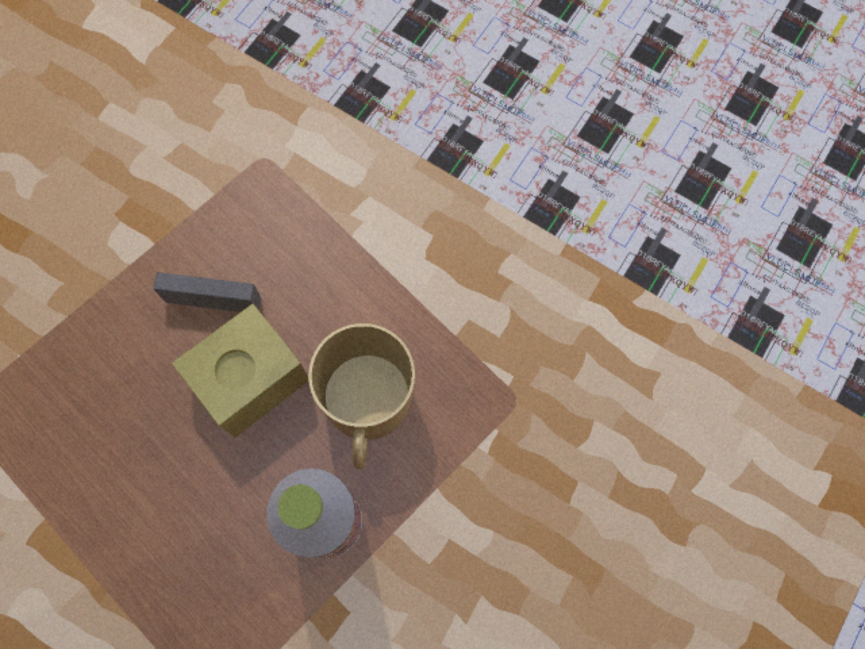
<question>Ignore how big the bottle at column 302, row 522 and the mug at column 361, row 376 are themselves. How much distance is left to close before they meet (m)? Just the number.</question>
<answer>0.019</answer>
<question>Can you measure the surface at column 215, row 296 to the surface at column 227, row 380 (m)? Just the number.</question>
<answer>0.091</answer>
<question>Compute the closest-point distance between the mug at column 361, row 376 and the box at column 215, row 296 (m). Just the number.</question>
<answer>0.094</answer>
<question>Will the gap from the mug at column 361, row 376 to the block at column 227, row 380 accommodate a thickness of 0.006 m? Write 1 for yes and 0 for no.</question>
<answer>1</answer>
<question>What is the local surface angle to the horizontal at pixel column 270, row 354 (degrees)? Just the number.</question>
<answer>0</answer>
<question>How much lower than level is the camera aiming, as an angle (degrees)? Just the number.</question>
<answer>73</answer>
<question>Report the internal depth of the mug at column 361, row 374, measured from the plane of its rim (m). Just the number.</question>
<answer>0.092</answer>
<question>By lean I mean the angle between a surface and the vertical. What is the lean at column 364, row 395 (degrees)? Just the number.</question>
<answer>90</answer>
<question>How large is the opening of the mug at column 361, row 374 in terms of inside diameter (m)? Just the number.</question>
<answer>0.087</answer>
